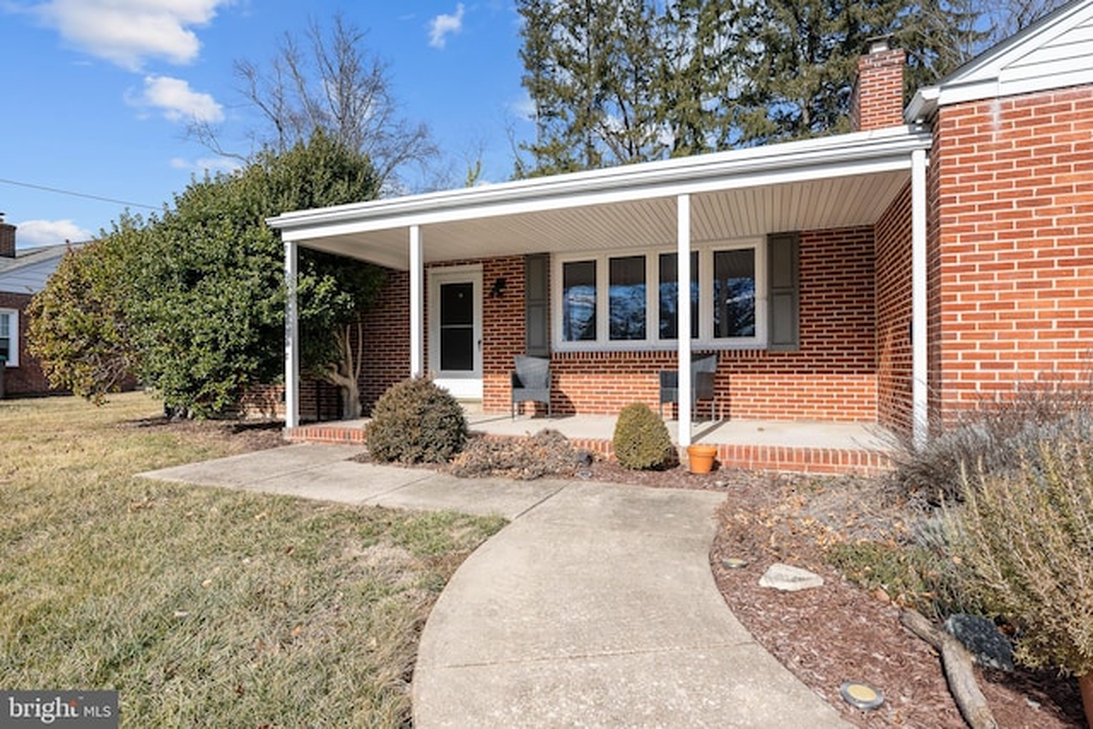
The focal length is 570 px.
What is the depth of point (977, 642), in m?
2.057
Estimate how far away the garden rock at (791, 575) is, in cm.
280.5
